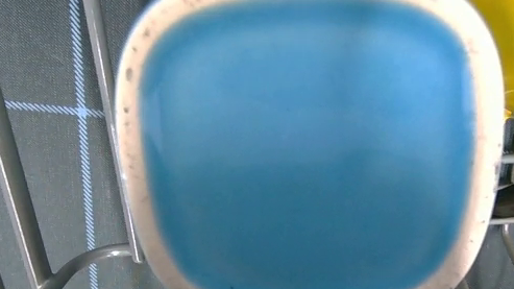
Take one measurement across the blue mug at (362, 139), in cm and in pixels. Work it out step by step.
Real span: about 4.8 cm
Edge pixels: (118, 139), (500, 139)
Span in the image = 500 - 118 = 382 px
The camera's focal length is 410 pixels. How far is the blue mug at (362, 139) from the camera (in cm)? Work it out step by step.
Depth = focal length * real span / span in the image = 410 * 4.8 / 382 = 5.2 cm
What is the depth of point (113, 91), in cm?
15.3
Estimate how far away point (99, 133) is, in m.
0.16
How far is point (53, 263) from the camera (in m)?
0.17
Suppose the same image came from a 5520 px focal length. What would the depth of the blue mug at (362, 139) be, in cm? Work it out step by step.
Depth = focal length * real span / span in the image = 5520 * 4.8 / 382 = 69.4 cm
